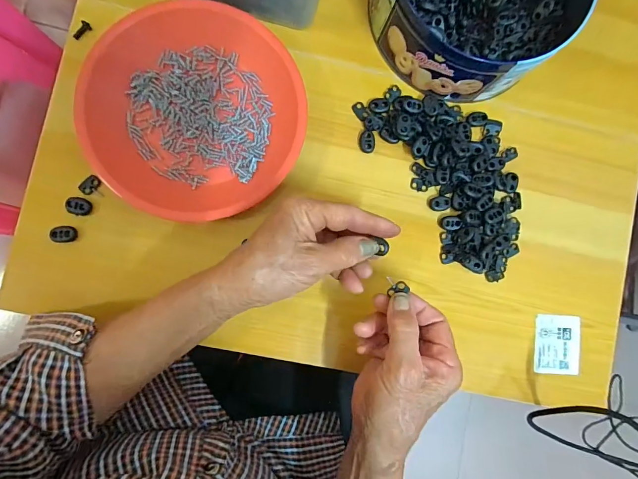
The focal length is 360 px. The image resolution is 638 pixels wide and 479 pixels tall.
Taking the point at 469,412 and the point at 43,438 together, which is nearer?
the point at 43,438

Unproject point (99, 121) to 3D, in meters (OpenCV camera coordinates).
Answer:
(-0.192, -0.103, 0.313)

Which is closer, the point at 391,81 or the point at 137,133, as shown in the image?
the point at 137,133

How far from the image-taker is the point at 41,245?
31.6 cm

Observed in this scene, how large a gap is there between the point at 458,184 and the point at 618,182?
0.597ft

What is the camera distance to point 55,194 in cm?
31.8

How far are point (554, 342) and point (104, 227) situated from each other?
457 mm

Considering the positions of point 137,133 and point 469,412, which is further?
point 469,412

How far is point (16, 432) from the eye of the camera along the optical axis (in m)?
0.242

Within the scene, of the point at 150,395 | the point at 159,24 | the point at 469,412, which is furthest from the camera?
the point at 469,412

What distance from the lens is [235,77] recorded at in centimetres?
34.3

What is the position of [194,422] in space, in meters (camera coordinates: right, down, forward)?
(-0.121, 0.178, 0.348)

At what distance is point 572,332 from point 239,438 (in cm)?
35.4

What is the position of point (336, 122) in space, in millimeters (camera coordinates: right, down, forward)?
(17, -116, 354)

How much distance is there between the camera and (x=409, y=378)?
0.260m

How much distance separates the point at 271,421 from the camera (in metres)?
0.390

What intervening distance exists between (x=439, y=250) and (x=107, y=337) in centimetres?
30.1

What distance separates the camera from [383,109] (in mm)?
356

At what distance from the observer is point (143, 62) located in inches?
12.89

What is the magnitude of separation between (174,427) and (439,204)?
0.337m

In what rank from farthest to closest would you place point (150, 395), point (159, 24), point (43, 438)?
point (150, 395) → point (159, 24) → point (43, 438)

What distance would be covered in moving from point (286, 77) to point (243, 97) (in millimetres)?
46

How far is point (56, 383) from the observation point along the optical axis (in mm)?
255
